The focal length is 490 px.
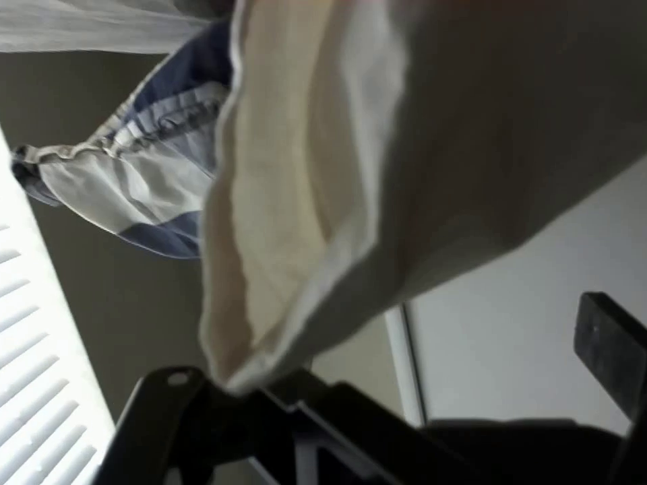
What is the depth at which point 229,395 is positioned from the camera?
112 mm

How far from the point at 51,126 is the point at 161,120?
23.43 inches

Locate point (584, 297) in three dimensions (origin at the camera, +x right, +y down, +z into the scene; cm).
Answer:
(8.2, 1.7, 15.1)

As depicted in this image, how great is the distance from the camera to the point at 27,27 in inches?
11.67

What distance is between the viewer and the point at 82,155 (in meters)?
0.394

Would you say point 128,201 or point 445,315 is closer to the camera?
point 128,201

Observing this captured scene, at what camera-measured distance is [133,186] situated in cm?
39.4

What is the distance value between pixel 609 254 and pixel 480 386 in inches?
11.97

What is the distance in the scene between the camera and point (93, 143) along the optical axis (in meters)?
0.391

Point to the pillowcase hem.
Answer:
[281,134]

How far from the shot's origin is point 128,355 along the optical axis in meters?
0.876

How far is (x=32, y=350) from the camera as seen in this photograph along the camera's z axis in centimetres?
74.1

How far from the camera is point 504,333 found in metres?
0.758

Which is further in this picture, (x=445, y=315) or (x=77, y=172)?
(x=445, y=315)

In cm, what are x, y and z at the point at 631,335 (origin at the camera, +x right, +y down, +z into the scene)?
(8.0, 2.4, 12.4)

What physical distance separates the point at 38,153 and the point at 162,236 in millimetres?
114

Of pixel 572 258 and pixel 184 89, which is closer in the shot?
pixel 184 89

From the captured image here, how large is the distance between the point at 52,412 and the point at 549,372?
2.460ft
